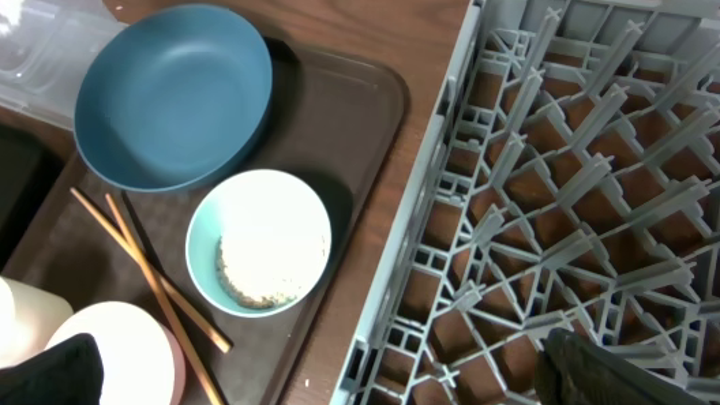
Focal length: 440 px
Query: Across, is the white bowl near (263, 212) bigger than 28 centimetres? Answer yes or no.
Result: no
Query: So which is further, the white bowl near (263, 212) or the dark-blue bowl near (175, 89)?
Result: The dark-blue bowl is deeper.
Query: Give the 3D distance separating the dark-blue bowl near (175, 89) and the white bowl near (263, 212). Report lengths in centimetres.
Result: Somewhere around 18.5 centimetres.
